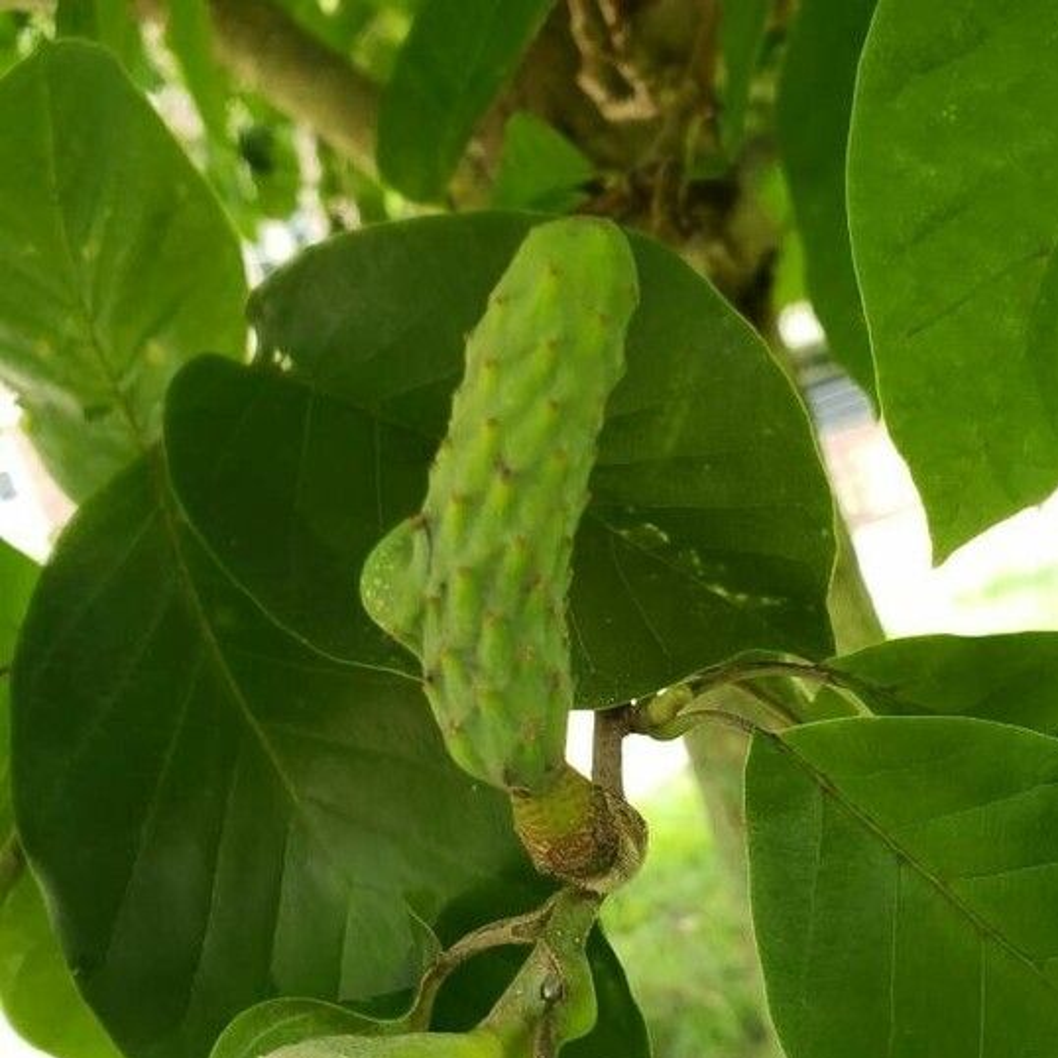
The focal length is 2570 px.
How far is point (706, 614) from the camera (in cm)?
37.5
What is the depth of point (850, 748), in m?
0.364
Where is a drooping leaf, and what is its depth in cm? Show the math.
Location: (398, 413)
Edges: (179, 384), (828, 526)
Apparent size = sqrt((828 - 179)**2 + (526 - 384)**2) = 664 px
True size ~ 9.8 cm
Depth = focal length * true size / apparent size = 2570 * 9.8 / 664 = 37.9 cm
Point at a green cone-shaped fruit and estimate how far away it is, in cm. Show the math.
Location: (512, 506)
Edges: (465, 765), (571, 219)
Apparent size = sqrt((571 - 465)**2 + (765 - 219)**2) = 556 px
True size ~ 6.6 cm
Depth = focal length * true size / apparent size = 2570 * 6.6 / 556 = 30.5 cm
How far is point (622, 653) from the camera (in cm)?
37.1
